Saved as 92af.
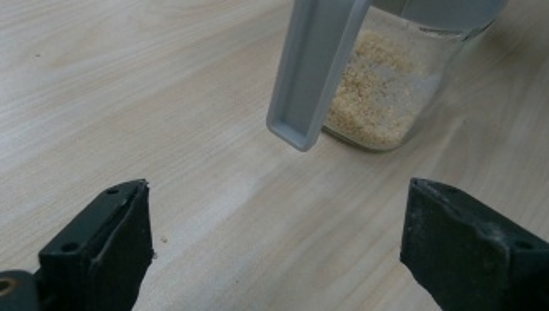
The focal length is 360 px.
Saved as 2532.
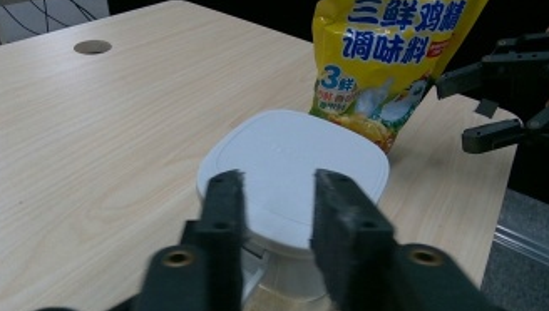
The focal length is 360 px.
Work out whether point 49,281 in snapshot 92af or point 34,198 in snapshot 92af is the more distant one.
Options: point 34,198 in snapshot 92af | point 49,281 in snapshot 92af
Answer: point 34,198 in snapshot 92af
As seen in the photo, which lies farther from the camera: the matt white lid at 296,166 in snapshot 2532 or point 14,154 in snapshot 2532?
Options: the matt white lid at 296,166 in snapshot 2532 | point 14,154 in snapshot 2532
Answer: point 14,154 in snapshot 2532
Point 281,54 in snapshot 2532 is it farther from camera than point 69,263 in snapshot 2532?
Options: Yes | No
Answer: Yes
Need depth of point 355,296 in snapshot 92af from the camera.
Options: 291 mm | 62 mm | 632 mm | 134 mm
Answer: 134 mm
